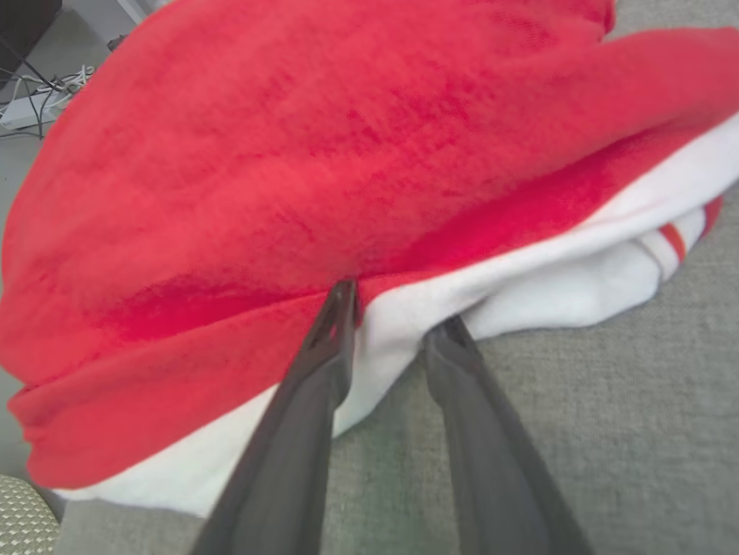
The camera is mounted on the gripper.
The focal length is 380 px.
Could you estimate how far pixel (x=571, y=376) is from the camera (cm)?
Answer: I'd say 10.1cm.
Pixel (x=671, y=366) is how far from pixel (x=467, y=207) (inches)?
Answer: Approximately 2.7in.
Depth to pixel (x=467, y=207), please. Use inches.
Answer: Estimated at 3.7in.
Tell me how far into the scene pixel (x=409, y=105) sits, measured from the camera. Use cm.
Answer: About 9.1cm.
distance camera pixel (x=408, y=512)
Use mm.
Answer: Around 106mm.
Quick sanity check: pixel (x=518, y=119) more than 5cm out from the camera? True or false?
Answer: True.
